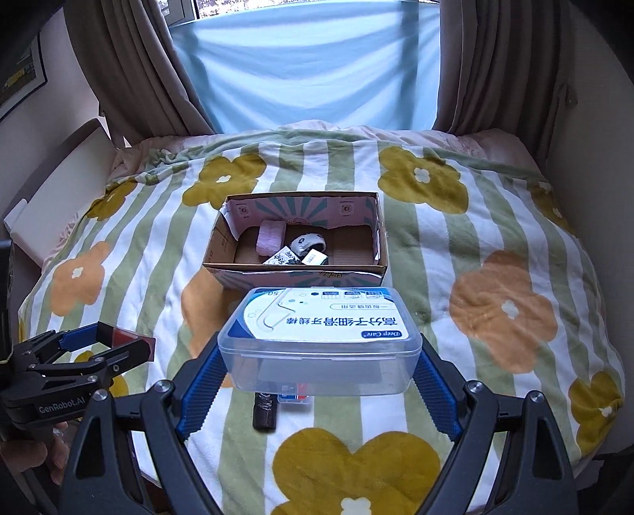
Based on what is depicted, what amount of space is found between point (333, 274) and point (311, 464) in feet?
0.97

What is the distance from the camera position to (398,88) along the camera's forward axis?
0.78 m

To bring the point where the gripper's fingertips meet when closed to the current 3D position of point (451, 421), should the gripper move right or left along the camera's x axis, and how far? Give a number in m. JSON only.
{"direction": "right", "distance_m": 0.043}

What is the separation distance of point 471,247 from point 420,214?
0.14 m

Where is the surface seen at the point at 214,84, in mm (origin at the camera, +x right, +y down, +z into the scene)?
(-466, -847, 787)

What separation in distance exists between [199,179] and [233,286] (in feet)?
1.49

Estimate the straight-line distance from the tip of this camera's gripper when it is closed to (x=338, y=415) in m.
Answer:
0.27

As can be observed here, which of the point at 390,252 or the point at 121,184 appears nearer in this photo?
the point at 390,252

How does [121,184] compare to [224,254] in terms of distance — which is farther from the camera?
[121,184]

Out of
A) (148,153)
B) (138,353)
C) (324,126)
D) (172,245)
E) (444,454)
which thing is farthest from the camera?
(148,153)

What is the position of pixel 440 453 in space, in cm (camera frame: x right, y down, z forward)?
(18.4, 27.5, 25.5)

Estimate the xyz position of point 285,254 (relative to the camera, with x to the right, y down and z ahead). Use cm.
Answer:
(-6.5, -3.3, 48.6)

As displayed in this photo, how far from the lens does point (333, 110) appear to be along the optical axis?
36.00 inches

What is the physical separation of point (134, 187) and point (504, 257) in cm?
121.5

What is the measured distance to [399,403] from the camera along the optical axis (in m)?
0.33

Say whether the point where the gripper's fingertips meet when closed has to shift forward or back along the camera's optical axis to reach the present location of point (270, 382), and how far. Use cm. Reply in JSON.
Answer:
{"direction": "back", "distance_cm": 3.4}

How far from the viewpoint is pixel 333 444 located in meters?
0.29

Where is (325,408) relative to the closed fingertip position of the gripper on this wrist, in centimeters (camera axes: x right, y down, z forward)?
(1.0, 17.7, 20.6)

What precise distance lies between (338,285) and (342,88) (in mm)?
903

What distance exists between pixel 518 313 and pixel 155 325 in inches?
29.84

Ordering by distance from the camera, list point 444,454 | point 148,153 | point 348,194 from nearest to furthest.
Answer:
point 444,454 → point 348,194 → point 148,153

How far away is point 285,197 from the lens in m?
0.47

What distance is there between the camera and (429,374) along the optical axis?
83mm

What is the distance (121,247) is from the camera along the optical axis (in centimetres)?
54.3

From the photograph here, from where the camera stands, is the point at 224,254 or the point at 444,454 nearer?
the point at 444,454

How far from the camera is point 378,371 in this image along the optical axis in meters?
0.09

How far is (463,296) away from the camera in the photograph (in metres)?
0.42
